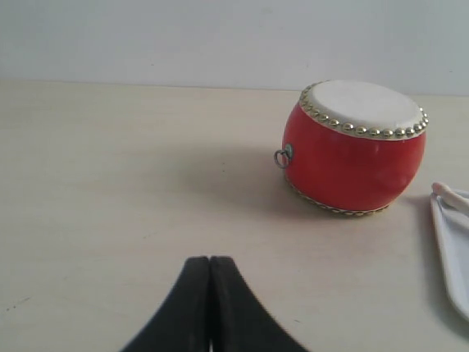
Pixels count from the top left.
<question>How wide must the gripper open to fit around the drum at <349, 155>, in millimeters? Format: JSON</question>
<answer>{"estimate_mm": 135}</answer>
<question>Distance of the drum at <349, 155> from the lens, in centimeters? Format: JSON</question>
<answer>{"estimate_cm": 37.1}</answer>
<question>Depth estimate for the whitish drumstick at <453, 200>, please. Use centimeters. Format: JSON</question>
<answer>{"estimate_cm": 42.5}</answer>
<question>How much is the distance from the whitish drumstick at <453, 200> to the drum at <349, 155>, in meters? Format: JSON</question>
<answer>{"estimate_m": 0.144}</answer>
